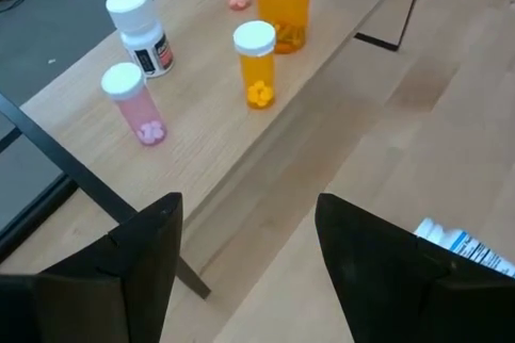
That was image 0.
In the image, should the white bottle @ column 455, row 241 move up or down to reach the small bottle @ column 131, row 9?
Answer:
up
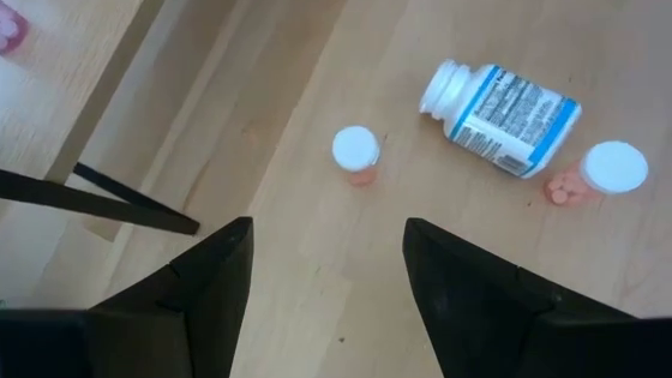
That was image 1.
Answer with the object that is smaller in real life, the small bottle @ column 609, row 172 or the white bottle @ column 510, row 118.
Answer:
small bottle
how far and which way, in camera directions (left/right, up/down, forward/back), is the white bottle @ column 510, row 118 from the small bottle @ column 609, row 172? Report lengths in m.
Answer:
left 0.028, then up 0.032, then forward 0.038
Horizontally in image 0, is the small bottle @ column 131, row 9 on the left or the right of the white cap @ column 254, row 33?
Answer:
left
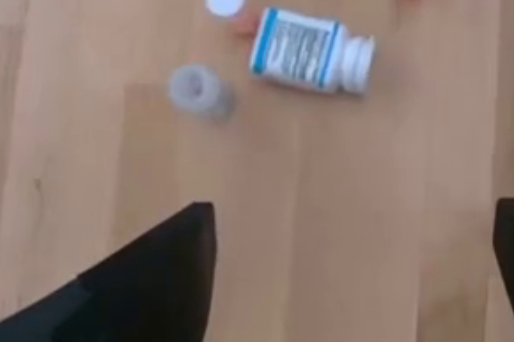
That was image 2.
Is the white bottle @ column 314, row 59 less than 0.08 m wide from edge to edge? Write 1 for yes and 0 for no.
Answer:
1
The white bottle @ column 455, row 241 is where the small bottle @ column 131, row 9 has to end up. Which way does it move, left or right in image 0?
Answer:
right
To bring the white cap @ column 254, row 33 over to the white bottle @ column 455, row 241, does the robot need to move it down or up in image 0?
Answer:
down
